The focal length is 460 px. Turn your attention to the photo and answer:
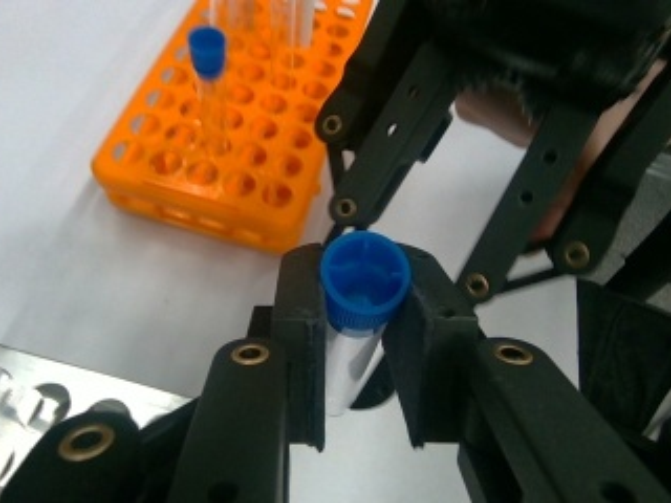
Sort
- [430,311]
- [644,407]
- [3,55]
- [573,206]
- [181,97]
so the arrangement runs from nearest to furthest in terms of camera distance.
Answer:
[430,311]
[573,206]
[181,97]
[3,55]
[644,407]

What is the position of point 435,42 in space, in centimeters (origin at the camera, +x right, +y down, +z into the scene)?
(2.4, -5.0, 11.0)

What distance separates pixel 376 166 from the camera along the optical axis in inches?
4.69

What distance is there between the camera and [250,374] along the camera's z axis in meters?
0.068

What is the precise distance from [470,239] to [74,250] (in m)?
0.261

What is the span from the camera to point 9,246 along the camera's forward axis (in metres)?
0.266

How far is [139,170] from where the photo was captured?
0.817ft

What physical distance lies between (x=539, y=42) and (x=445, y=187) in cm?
24.9

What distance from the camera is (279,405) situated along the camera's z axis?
62 millimetres

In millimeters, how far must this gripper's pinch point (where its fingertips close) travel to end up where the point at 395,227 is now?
210

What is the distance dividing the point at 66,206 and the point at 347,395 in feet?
0.846

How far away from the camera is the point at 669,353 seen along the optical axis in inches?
16.19

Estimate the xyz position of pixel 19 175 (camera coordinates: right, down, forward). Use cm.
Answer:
(-20.9, -5.1, 28.9)

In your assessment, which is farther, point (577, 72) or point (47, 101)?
point (47, 101)

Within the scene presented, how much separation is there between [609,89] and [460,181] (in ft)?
0.845

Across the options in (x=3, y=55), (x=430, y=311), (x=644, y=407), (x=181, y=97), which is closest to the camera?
(x=430, y=311)

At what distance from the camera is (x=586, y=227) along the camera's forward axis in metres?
0.102

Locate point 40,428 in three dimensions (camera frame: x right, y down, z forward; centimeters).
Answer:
(-10.9, 6.5, 16.1)

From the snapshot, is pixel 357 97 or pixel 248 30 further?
pixel 248 30

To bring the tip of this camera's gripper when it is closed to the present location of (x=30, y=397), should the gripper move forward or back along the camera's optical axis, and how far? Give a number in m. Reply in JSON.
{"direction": "forward", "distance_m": 0.052}

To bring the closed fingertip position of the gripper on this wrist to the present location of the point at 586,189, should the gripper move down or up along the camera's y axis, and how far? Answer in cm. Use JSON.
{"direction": "up", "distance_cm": 2.1}

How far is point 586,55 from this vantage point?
0.309 feet

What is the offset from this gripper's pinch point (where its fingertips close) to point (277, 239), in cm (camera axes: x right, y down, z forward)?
(-3.8, -1.4, 15.6)

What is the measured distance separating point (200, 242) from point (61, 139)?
0.129 metres

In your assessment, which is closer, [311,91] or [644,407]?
[311,91]

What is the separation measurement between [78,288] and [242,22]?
0.682 feet

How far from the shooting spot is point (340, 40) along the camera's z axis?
1.083ft
